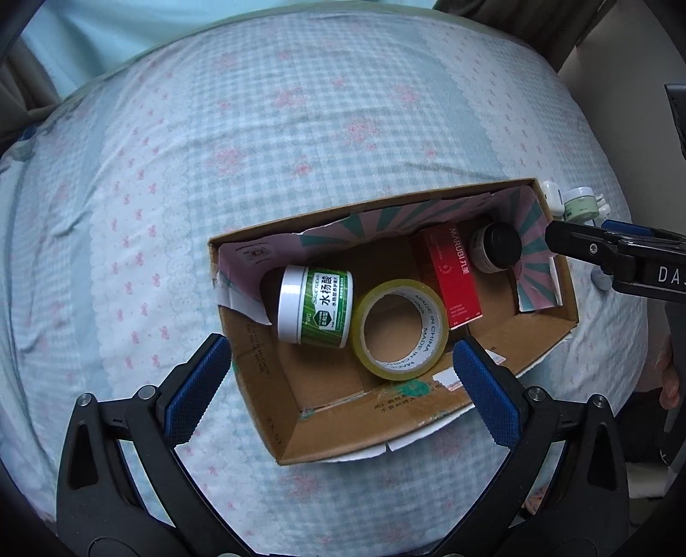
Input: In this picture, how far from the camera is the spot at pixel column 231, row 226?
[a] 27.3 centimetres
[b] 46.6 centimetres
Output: a
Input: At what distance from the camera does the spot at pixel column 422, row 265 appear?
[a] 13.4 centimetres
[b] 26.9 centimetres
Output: b
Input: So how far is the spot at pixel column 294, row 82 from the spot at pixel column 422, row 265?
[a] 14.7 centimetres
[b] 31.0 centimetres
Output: b
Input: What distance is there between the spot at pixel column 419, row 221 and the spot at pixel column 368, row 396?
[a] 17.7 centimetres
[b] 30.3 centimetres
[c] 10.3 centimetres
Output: a
